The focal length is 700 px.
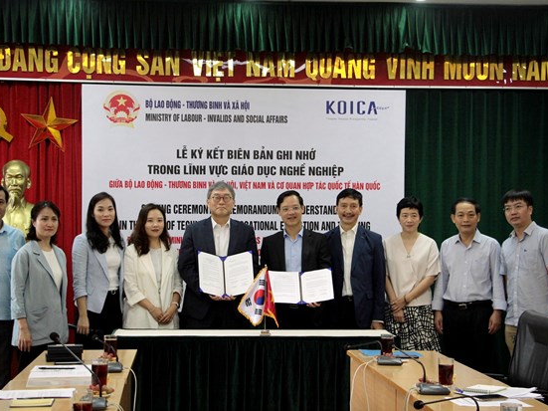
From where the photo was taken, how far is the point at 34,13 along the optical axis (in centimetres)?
553

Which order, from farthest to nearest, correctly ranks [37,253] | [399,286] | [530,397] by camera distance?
[399,286], [37,253], [530,397]

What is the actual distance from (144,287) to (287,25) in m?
2.48

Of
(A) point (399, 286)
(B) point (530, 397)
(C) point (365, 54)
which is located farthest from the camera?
(C) point (365, 54)

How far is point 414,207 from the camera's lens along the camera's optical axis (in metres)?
4.97

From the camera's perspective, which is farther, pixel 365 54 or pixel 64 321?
pixel 365 54

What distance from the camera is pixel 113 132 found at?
578 centimetres

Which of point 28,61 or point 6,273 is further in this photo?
point 28,61

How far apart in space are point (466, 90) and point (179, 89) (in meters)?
2.48

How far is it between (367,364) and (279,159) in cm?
272

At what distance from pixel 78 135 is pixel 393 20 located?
278cm

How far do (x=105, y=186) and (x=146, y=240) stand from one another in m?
1.20

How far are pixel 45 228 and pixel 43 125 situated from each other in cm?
184

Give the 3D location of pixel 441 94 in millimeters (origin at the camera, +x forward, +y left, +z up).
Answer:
(6110, -1451, 967)

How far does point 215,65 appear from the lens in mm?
5881

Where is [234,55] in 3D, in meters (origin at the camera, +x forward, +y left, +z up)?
(5.88, 0.33, 1.26)

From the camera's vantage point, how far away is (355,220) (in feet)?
16.3

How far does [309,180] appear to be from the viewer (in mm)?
5911

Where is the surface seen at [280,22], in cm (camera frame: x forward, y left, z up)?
(576, -6, 150)

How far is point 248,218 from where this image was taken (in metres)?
5.87

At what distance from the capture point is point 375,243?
4.90m

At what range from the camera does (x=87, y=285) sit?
4.66m
